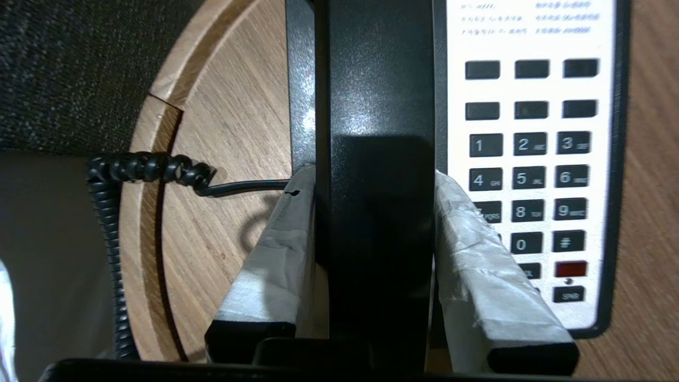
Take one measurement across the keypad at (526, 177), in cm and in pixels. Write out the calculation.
Real size ≈ 1.6 cm
Edge pixels: (513, 177), (545, 177)
Size in the image = 545 - 513 = 32 px
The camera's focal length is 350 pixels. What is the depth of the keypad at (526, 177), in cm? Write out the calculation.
Distance = focal length · real size / size in the image = 350 · 1.6 / 32 = 17.5 cm
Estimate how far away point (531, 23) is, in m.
0.164
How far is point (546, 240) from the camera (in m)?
0.175
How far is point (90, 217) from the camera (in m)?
0.390
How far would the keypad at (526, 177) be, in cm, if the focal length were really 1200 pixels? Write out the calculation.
Distance = focal length · real size / size in the image = 1200 · 1.6 / 32 = 60.0 cm
